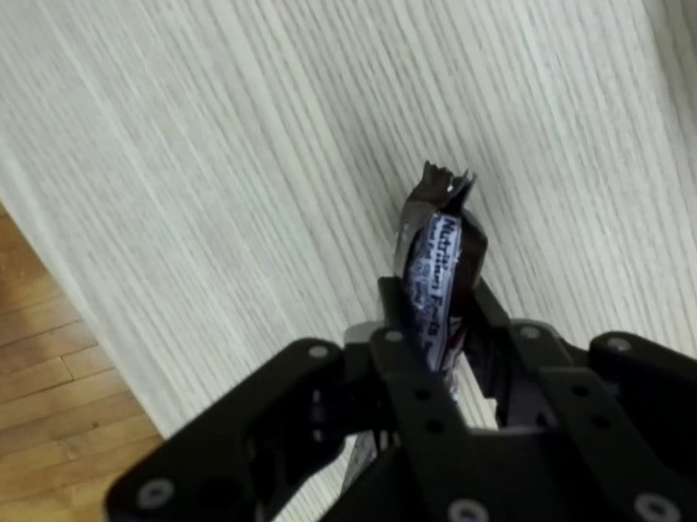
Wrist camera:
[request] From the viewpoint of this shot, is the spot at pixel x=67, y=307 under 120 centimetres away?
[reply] yes
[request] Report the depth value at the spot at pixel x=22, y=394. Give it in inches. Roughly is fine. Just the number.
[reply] 39
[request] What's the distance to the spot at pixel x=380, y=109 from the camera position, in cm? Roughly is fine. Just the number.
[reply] 19
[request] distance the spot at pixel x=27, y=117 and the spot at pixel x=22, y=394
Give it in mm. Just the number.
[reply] 994
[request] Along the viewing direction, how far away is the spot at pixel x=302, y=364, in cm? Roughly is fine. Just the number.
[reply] 12
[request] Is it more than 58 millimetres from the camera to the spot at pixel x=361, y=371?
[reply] yes
